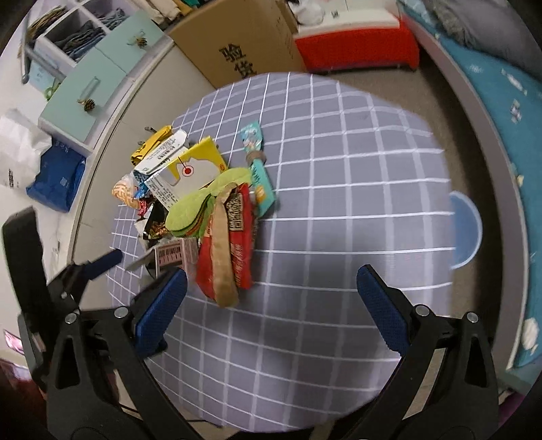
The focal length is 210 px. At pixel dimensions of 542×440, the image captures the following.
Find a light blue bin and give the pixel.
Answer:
(466, 230)

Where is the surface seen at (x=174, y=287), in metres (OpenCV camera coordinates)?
(-0.047, 0.038, 0.087)

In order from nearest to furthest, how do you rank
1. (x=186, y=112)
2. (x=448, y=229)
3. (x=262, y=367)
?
(x=448, y=229) → (x=262, y=367) → (x=186, y=112)

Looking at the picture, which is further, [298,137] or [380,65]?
[380,65]

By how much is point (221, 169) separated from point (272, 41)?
0.834m

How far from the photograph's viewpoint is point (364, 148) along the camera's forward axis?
0.197 metres

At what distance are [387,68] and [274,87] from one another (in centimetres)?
132.0

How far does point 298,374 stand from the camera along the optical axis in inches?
5.83

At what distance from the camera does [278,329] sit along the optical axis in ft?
0.567

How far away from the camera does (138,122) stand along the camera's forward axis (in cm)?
62.4

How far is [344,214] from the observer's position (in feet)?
0.607

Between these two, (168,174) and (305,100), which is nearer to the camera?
(168,174)

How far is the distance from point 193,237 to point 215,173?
0.080 m

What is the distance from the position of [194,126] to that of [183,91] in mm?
677

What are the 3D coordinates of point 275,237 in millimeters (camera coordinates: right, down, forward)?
(3, 29, 207)

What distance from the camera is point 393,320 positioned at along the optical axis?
0.214ft

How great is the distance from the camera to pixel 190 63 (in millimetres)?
822

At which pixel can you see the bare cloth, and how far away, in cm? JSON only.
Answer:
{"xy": [356, 190], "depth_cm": 18.8}

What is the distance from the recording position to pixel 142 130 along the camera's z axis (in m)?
0.647
